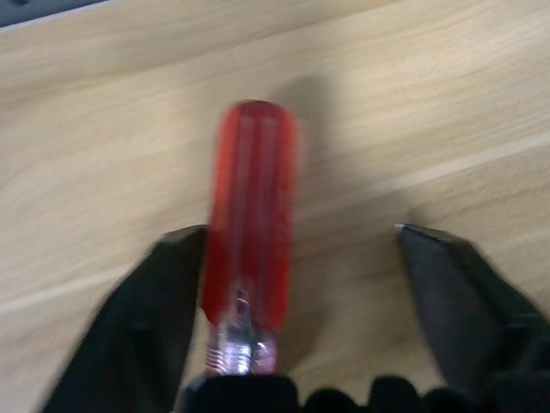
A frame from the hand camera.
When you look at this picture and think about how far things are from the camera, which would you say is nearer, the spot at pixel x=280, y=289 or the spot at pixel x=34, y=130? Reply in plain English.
Of the spot at pixel x=280, y=289 and the spot at pixel x=34, y=130, the camera is closer to the spot at pixel x=280, y=289.
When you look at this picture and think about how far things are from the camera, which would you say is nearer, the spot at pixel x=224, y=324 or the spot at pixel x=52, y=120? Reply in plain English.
Of the spot at pixel x=224, y=324 and the spot at pixel x=52, y=120, the camera is closer to the spot at pixel x=224, y=324.
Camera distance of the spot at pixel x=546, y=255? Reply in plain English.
The picture puts the spot at pixel x=546, y=255 at a depth of 106 mm.
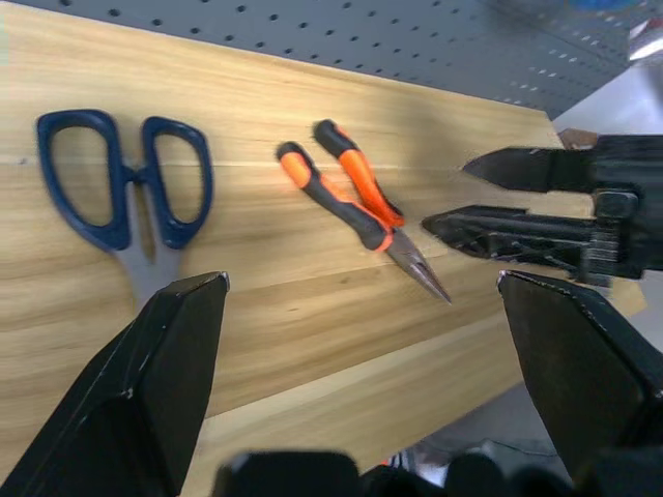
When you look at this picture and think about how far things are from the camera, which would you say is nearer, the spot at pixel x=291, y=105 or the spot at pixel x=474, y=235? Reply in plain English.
Of the spot at pixel x=291, y=105 and the spot at pixel x=474, y=235, the camera is closer to the spot at pixel x=474, y=235.
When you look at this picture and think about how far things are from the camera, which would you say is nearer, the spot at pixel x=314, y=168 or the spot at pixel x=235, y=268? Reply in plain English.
Of the spot at pixel x=314, y=168 and the spot at pixel x=235, y=268, the camera is closer to the spot at pixel x=235, y=268.
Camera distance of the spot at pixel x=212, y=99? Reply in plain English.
The picture puts the spot at pixel x=212, y=99 at a depth of 260 mm.
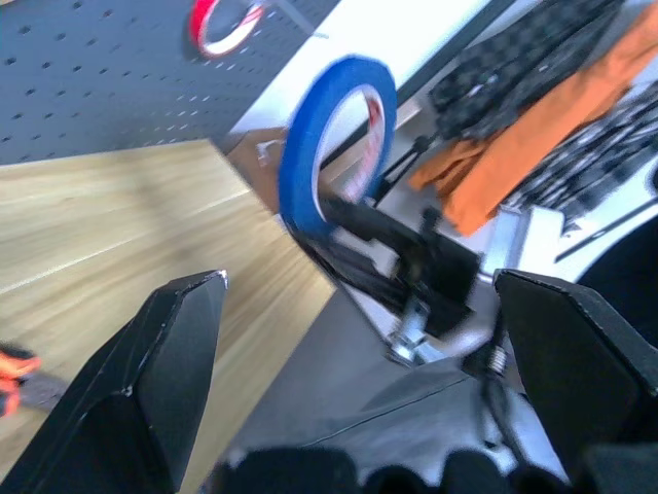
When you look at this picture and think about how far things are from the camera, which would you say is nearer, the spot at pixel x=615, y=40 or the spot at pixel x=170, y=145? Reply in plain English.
Of the spot at pixel x=615, y=40 and the spot at pixel x=170, y=145, the camera is closer to the spot at pixel x=170, y=145.
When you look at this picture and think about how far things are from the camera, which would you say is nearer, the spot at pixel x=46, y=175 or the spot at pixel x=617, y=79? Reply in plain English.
Of the spot at pixel x=46, y=175 and the spot at pixel x=617, y=79, the camera is closer to the spot at pixel x=46, y=175.
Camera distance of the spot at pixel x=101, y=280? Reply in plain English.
The picture puts the spot at pixel x=101, y=280 at a depth of 318 mm.
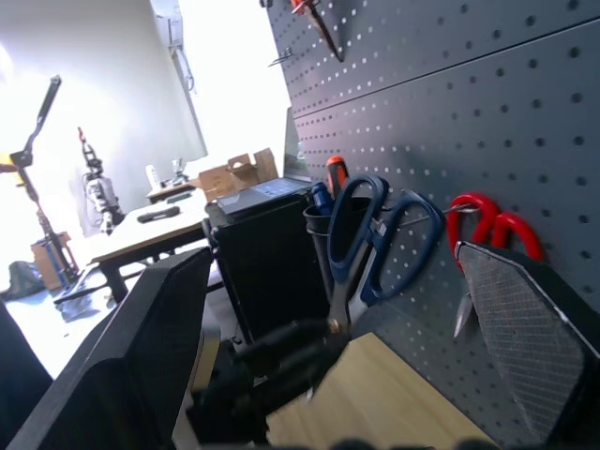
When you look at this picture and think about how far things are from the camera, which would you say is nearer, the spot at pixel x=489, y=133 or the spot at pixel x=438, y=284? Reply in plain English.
Of the spot at pixel x=489, y=133 and the spot at pixel x=438, y=284, the camera is closer to the spot at pixel x=489, y=133.
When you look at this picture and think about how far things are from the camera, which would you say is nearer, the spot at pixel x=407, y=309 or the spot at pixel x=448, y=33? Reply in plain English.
Of the spot at pixel x=407, y=309 and the spot at pixel x=448, y=33, the camera is closer to the spot at pixel x=448, y=33.
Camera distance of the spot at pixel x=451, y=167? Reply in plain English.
The picture puts the spot at pixel x=451, y=167 at a depth of 317 mm.
